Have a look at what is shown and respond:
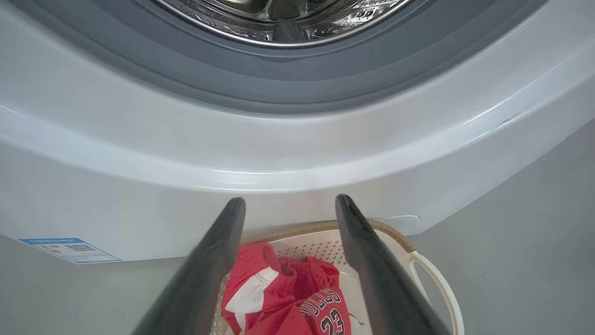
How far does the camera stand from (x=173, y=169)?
0.176 m

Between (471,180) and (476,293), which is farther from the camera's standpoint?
(476,293)

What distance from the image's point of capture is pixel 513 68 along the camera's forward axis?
0.495 feet

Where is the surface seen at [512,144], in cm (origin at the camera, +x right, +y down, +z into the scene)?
(20.1, -1.7, 20.5)

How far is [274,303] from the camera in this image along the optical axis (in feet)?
0.740

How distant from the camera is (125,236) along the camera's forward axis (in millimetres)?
238

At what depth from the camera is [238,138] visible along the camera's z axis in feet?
0.555

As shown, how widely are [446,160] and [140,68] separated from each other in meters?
0.243

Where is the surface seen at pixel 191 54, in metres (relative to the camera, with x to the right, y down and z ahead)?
(-0.065, -0.066, 0.137)

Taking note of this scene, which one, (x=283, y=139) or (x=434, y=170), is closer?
(x=283, y=139)

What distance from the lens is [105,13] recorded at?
105 mm

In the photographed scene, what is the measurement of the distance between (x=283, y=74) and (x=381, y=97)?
6.9cm

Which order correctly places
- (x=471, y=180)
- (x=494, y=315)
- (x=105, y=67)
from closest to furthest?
(x=105, y=67)
(x=471, y=180)
(x=494, y=315)

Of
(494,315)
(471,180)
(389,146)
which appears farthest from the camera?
(494,315)

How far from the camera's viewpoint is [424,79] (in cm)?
14.9

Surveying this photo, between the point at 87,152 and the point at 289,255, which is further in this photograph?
the point at 289,255

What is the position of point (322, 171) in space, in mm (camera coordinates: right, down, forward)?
(24, 9, 217)

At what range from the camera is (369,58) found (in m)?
0.152

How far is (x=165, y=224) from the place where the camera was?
230 mm

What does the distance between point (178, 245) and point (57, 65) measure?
0.246 metres

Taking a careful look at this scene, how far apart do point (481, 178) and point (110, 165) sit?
1.199ft

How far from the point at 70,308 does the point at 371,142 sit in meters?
0.458

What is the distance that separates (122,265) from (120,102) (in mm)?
332
